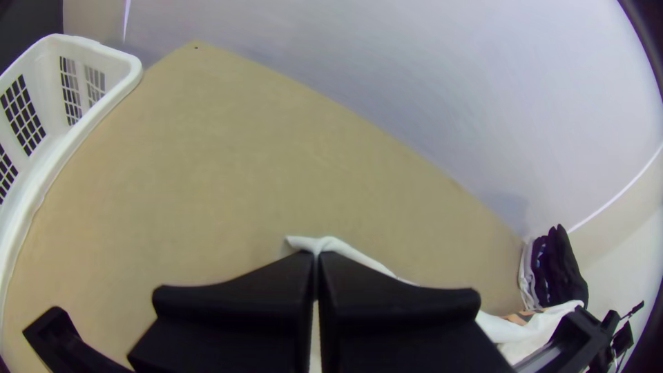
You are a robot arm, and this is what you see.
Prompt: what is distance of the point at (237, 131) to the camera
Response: 26.5cm.

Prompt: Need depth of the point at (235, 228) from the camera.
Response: 20.9cm.

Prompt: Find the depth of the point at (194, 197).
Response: 20.4cm.

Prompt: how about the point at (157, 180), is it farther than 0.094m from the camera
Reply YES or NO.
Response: YES.

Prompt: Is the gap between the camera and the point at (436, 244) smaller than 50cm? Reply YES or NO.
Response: YES.

